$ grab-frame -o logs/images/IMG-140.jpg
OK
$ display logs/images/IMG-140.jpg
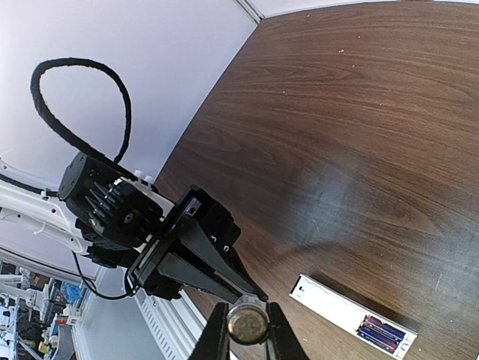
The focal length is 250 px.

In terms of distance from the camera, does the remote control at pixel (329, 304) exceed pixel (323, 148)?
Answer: no
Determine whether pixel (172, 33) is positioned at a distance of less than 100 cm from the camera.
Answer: yes
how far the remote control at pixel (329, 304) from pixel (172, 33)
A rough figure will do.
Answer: 71 cm
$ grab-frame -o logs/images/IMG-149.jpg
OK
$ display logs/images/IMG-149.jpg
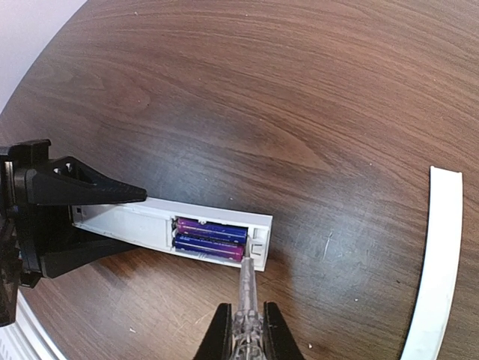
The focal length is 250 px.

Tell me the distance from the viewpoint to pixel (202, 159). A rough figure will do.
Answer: 20 cm
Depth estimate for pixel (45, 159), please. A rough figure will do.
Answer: 15 cm
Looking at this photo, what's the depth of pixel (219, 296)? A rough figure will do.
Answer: 16 cm
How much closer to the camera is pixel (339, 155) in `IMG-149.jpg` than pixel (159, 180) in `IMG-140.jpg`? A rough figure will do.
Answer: 47 cm
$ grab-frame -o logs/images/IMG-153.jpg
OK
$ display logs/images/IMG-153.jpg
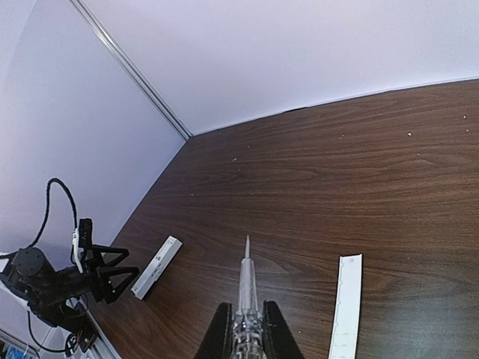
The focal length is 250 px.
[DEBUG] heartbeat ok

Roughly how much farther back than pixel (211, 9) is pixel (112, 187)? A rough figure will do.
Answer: 23 cm
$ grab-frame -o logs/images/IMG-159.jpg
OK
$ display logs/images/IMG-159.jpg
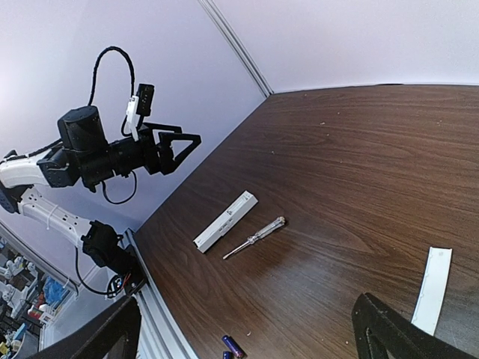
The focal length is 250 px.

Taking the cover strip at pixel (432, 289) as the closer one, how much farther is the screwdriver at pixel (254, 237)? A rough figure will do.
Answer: 22 cm
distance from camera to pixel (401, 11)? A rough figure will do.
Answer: 39 cm
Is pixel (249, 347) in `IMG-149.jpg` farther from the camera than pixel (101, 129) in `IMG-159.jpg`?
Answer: no
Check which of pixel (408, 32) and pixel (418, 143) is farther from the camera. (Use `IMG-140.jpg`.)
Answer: pixel (408, 32)
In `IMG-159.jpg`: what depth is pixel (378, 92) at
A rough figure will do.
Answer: 54 cm
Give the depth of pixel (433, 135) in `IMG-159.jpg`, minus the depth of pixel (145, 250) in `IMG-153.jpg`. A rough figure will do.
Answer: -22 cm
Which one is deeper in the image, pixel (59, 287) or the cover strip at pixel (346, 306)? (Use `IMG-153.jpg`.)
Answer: pixel (59, 287)
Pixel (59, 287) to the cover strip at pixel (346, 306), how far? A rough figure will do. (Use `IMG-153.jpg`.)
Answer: 44 cm
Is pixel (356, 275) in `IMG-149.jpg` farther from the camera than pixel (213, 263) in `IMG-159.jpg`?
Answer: no
